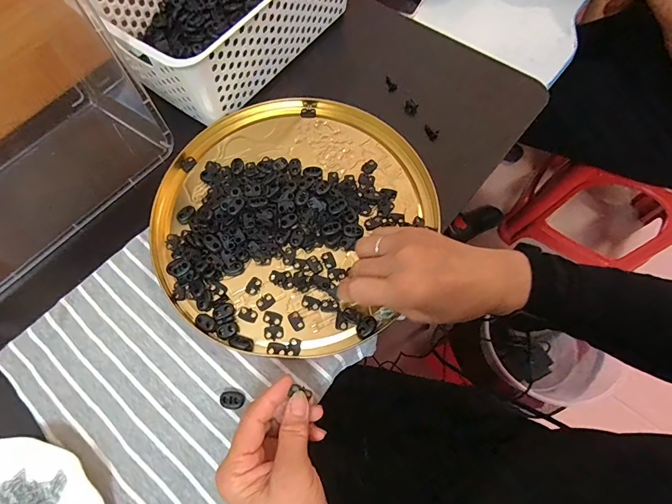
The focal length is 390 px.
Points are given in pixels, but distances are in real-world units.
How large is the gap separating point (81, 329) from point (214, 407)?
0.524ft

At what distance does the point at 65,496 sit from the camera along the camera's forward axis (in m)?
0.299

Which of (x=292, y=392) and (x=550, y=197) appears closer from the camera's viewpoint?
(x=292, y=392)

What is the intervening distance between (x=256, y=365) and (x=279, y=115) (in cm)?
29.5

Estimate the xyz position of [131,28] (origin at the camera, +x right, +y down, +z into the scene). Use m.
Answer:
(-0.265, -0.289, 0.477)

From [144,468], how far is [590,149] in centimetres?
95.3

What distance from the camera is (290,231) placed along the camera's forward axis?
399 mm

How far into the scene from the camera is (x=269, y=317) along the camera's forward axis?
1.215 ft

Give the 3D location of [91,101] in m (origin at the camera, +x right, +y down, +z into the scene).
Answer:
(-0.318, -0.196, 0.476)

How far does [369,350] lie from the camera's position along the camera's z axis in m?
0.392

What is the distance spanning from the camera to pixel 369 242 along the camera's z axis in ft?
1.114

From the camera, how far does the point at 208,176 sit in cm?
42.2

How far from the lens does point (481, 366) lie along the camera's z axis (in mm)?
784

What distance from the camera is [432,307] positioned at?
30.3 centimetres

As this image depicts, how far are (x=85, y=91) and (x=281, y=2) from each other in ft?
0.898

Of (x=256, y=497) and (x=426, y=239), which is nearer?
(x=256, y=497)

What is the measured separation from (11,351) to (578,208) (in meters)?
1.436

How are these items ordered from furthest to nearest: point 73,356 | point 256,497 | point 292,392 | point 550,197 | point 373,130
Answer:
point 550,197 > point 373,130 > point 73,356 > point 292,392 > point 256,497

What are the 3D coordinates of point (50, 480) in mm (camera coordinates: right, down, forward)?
(-238, 190, 302)

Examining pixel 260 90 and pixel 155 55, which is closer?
pixel 155 55

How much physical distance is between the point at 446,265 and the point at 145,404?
0.289 metres

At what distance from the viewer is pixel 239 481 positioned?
10.19 inches

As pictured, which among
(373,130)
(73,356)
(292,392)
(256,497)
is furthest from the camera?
(373,130)
